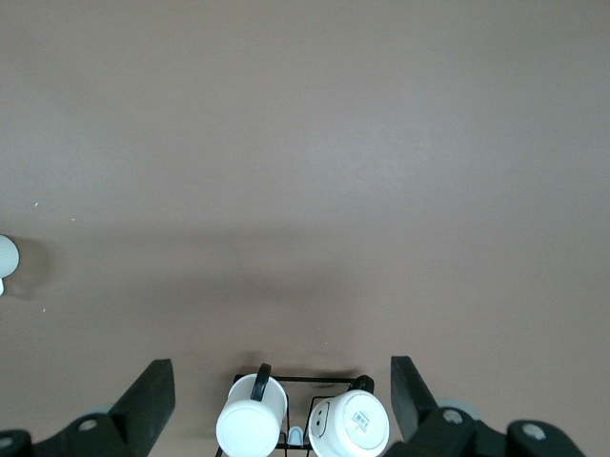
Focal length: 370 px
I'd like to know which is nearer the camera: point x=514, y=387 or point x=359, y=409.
Point x=359, y=409.
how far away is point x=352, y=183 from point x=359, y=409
About 33.7 cm.
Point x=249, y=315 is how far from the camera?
About 63.1 cm.
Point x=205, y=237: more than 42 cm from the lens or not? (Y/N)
Y.
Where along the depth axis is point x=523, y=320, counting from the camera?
About 61.8 cm.
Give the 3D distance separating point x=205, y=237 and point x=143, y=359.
About 24.7 cm.
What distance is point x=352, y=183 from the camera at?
About 60.0 cm.
